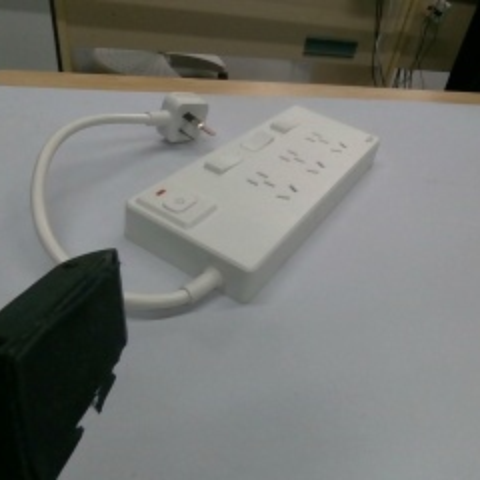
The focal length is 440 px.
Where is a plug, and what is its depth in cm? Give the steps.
Pixel: (187, 105)
Endpoints: (187, 93), (187, 141)
Apparent size = 141 − 93 = 48 px
True size ≈ 3.7 cm
Depth = focal length × true size / apparent size = 440 × 3.7 / 48 = 33.9 cm
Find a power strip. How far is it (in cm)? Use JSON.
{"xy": [227, 217], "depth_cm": 25.0}
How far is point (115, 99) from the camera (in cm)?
39.6
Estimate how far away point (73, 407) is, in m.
0.071
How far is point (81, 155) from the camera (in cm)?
31.7
